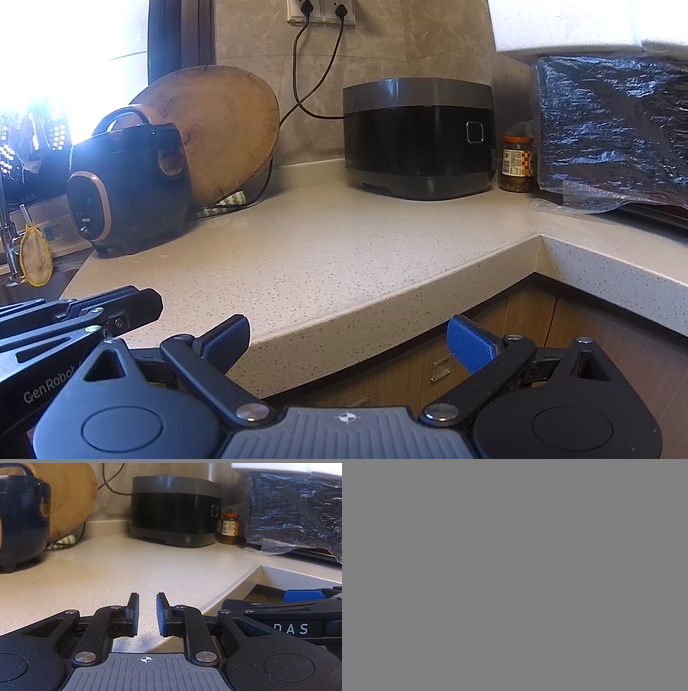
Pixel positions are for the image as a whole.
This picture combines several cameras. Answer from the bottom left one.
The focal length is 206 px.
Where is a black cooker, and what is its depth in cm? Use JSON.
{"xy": [175, 509], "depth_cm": 61.8}
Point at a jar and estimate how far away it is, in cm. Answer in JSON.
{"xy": [229, 526], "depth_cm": 71.9}
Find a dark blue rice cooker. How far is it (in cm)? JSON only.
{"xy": [5, 520], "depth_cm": 28.9}
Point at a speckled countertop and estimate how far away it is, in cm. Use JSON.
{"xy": [104, 575], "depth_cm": 36.3}
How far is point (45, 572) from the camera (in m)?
0.358
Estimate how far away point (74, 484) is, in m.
0.583
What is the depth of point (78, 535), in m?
0.620
